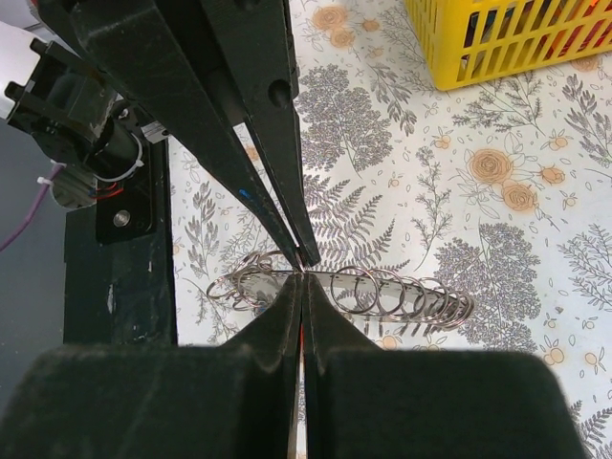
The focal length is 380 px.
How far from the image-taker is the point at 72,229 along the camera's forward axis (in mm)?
434

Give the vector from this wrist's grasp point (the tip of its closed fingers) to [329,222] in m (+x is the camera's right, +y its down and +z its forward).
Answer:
(0.024, -0.030, 0.228)

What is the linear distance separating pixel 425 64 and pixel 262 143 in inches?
14.37

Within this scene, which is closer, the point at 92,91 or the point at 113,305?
the point at 92,91

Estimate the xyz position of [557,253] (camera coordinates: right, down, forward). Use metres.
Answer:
(0.221, 0.018, 0.327)

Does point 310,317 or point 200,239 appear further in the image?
point 200,239

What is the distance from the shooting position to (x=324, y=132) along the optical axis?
41.6cm

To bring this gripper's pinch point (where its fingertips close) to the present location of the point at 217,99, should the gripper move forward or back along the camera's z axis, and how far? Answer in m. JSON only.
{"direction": "back", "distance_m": 0.028}

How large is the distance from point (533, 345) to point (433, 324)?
0.080m

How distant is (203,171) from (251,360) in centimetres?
41.3

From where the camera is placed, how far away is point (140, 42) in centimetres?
9.6

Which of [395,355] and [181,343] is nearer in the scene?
[395,355]

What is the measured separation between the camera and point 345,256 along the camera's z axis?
0.362 m

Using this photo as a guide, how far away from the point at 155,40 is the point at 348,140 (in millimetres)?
325

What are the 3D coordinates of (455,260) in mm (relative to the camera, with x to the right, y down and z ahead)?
(136, 24, 341)

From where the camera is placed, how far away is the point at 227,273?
37.8cm

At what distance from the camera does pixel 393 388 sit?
1.24 inches

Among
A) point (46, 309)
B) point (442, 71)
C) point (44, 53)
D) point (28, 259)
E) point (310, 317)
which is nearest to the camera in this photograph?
point (310, 317)

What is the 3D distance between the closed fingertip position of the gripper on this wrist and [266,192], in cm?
3.8

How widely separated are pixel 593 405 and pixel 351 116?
339mm

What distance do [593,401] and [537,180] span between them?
0.629 feet

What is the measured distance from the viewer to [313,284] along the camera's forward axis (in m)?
0.129

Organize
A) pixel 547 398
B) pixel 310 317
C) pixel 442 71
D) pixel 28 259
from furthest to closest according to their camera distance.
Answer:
pixel 28 259, pixel 442 71, pixel 310 317, pixel 547 398

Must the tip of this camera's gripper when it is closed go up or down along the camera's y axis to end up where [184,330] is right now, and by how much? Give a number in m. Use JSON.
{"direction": "down", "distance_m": 0.075}

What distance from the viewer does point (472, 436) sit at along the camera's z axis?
0.029 meters

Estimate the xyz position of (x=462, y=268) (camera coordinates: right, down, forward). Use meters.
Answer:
(0.141, 0.031, 0.338)

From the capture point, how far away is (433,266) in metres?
0.343
